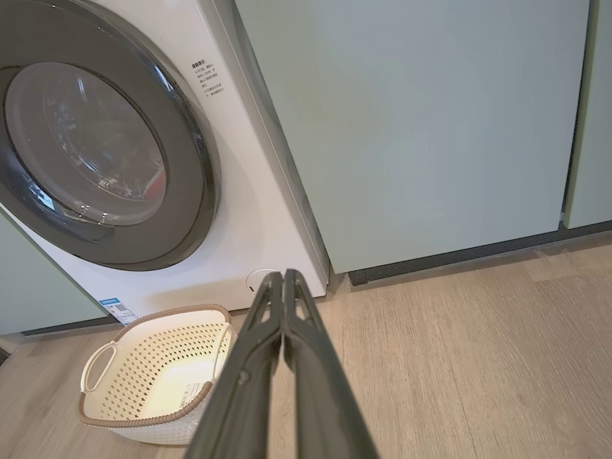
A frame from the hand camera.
The front-to-back separation from pixel (497, 72) back to pixel (162, 188) is 4.9 inches.
Between pixel (32, 104) and pixel (7, 398), the one closer to the camera is pixel (32, 104).
As the crow flies, pixel (234, 171) to pixel (32, 104) is 14.8 inches.
The camera is separated from pixel (234, 171) by 20.8 inches.
The camera sees pixel (10, 386) at a depth of 35.6 inches.
In camera coordinates, pixel (74, 183) has a depth of 23.5 inches.
